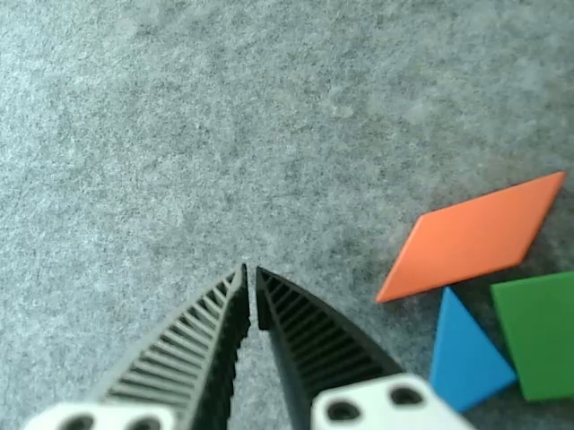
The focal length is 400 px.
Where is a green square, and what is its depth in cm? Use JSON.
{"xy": [538, 332], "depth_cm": 12.3}
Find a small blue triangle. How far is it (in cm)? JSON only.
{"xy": [466, 354], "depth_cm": 12.4}
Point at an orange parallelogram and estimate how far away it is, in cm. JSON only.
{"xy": [475, 235], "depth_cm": 13.2}
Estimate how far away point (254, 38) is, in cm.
19.4
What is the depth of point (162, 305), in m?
0.178
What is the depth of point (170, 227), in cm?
18.5
